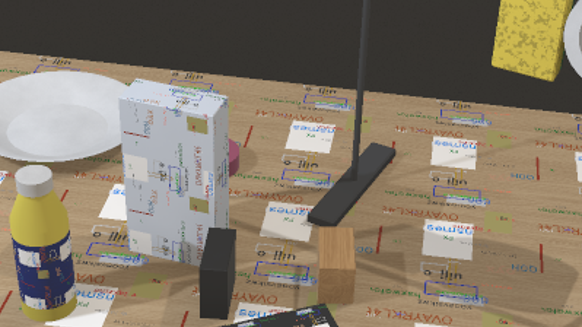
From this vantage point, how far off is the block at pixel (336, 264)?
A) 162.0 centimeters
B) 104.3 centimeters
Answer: B
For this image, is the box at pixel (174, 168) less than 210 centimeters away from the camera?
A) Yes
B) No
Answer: A
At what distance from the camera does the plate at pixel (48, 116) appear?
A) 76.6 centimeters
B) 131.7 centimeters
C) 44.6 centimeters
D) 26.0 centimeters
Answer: B
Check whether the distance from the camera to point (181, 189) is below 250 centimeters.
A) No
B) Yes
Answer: B
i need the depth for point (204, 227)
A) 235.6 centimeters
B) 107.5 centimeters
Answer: B
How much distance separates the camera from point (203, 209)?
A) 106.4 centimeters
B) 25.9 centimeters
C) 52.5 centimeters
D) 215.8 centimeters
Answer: A
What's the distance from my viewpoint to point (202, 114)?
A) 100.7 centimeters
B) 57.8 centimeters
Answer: A
